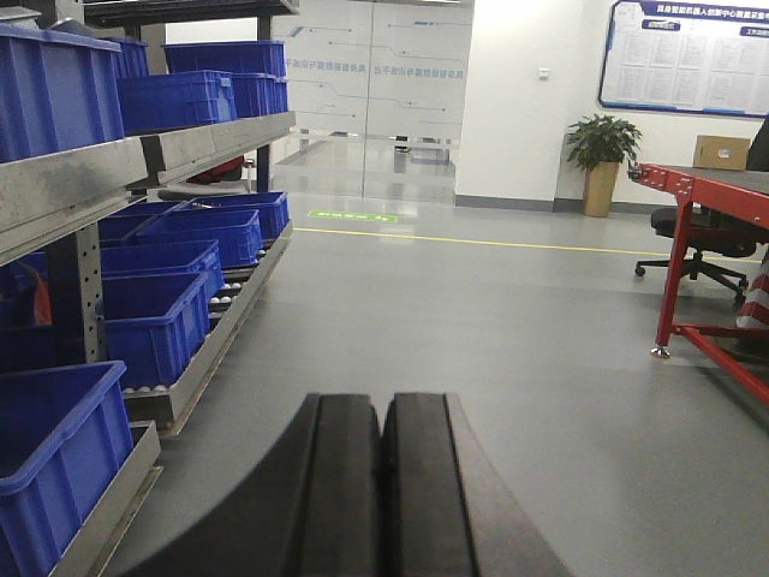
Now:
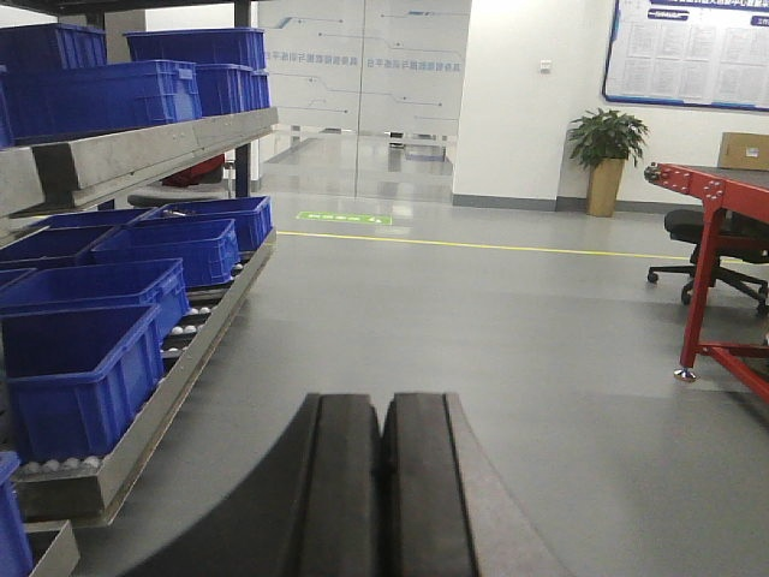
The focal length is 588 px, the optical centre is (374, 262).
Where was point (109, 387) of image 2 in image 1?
[175, 331]
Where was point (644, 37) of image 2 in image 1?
[638, 47]
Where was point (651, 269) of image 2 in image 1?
[639, 263]
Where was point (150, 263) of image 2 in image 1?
[191, 244]
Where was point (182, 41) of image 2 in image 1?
[213, 52]
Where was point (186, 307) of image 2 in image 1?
[221, 282]
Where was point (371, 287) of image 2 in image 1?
[378, 277]
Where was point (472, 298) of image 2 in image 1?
[471, 287]
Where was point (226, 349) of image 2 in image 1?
[249, 326]
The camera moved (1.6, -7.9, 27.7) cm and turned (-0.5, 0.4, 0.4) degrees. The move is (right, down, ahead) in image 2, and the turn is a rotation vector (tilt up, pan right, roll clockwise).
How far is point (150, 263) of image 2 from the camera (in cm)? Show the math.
Match in image 1: (191, 244)
Lens distortion: small
Corrected for the turn = (191, 244) rotated by (0.5, -0.4, -0.4) degrees = (186, 240)
Parallax in x = 186 - 150 = 36 px
Pixels from centre = 186 - 374 = -188 px
Depth = (focal length * move right - pixels from centre * move ahead) / parallax = (588 * 1.6 - (-188) * 27.7) / 36 = (940.8 - (-5207.6)) / 36 = 6148.4 / 36 = 170.8 cm
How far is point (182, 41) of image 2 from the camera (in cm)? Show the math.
Match in image 1: (213, 52)
Lens distortion: small
Corrected for the turn = (213, 52) rotated by (0.5, -0.4, -0.4) degrees = (207, 47)
Parallax in x = 207 - 182 = 25 px
Pixels from centre = 207 - 374 = -167 px
Depth = (focal length * move right - pixels from centre * move ahead) / parallax = (588 * 1.6 - (-167) * 27.7) / 25 = (940.8 - (-4625.9)) / 25 = 5566.7 / 25 = 222.7 cm
